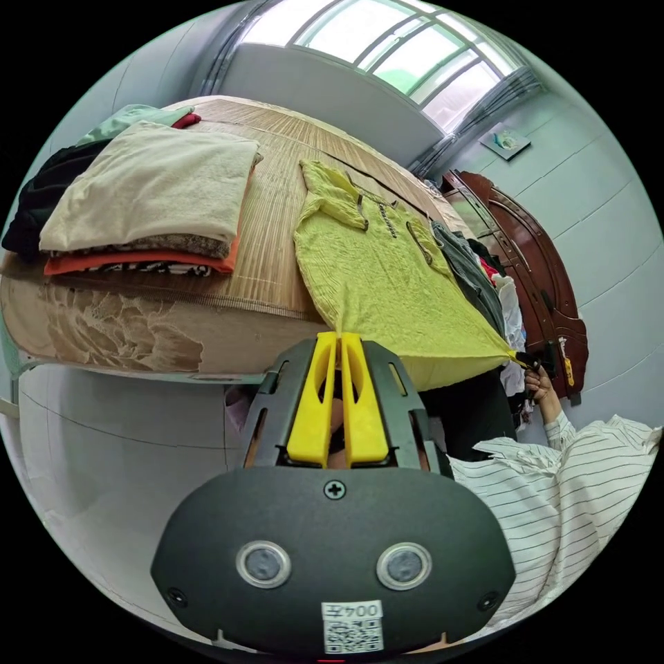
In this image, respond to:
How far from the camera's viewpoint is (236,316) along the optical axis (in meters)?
0.262

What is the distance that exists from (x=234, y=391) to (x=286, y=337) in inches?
22.38

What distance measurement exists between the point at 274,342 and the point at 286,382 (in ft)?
0.793

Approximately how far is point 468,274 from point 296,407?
38.78 inches

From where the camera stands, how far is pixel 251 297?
26.4 centimetres

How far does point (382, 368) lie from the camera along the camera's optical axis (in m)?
0.096

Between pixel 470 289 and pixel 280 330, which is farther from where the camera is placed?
pixel 470 289

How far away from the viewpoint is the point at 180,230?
0.541 ft

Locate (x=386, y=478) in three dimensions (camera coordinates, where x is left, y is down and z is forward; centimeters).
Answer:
(-1.5, 4.2, 4.8)

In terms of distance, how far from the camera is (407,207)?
2.848 ft

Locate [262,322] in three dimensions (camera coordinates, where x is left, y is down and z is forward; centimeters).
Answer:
(10.8, -2.3, 28.1)

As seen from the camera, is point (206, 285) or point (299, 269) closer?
point (206, 285)

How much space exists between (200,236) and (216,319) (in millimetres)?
119

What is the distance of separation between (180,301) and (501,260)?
2.003 metres

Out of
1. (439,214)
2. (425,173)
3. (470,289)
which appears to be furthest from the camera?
(425,173)

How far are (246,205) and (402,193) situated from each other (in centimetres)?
100.5

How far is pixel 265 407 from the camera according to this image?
76 mm

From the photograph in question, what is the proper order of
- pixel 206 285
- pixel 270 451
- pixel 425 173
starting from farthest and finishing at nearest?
pixel 425 173 > pixel 206 285 > pixel 270 451

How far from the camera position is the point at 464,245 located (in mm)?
780

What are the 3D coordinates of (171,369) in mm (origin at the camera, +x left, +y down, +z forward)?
(299, 58, 282)

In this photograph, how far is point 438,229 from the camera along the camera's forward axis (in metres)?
0.860

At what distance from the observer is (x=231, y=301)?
0.807ft

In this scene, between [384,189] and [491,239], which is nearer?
[384,189]
